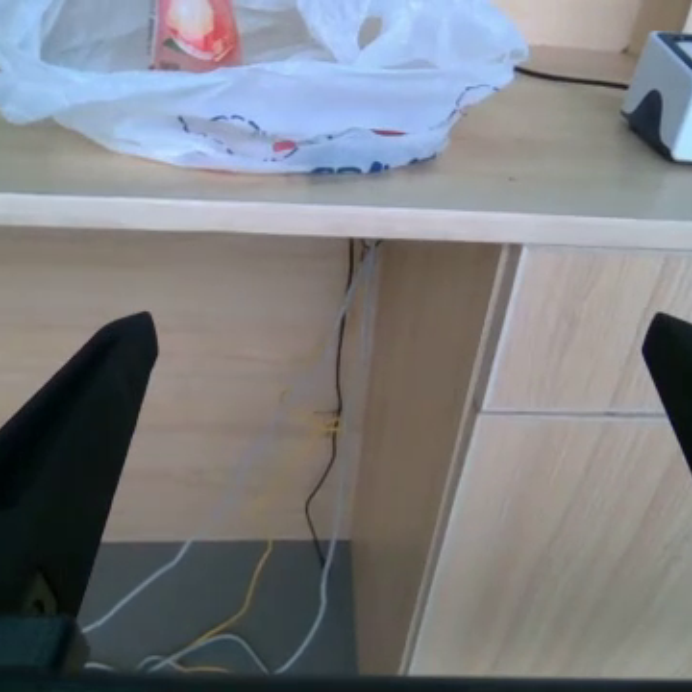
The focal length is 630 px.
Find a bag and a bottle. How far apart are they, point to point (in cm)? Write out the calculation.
Bag: pixel (356, 85), depth ~ 37.7 cm
Bottle: pixel (195, 35), depth ~ 42.5 cm
Offset across the image ~ 12.4 cm
Depth offset = 42.5 - 37.7 = 4.8 cm
Distance = sqrt(offset across the image**2 + depth offset**2) = sqrt(12.4**2 + 4.8**2) = 13.3 cm
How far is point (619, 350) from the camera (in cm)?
43.8
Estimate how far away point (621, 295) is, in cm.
40.6
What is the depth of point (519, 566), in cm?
58.4
